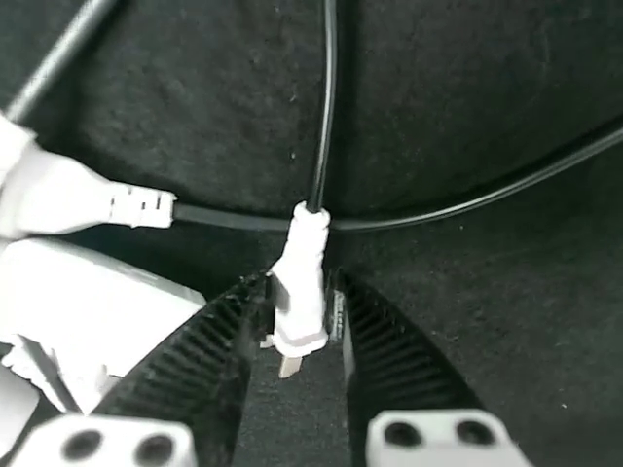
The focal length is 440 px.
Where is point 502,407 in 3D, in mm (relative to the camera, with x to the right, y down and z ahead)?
(70, 64, 159)

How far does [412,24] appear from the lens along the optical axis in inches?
3.76

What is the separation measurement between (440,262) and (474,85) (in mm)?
49

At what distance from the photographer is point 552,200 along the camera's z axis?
0.380ft

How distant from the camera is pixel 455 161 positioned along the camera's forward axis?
111 mm

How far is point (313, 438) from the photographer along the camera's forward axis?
17.0 cm

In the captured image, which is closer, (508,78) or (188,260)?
(508,78)

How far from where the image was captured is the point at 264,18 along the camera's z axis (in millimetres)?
95

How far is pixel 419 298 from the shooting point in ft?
0.438

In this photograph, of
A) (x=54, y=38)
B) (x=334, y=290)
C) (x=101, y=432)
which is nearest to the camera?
(x=101, y=432)

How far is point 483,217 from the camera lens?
0.119m

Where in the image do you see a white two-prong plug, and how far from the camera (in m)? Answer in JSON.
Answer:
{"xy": [303, 253], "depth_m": 0.114}

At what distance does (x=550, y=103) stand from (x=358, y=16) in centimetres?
4.9

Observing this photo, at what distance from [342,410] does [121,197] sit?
0.107 meters

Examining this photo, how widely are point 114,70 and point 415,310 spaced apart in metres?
0.105

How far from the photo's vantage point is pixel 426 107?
10.4cm

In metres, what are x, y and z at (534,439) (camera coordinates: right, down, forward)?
(0.087, 0.080, 0.168)

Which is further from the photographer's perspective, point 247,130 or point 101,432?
point 247,130
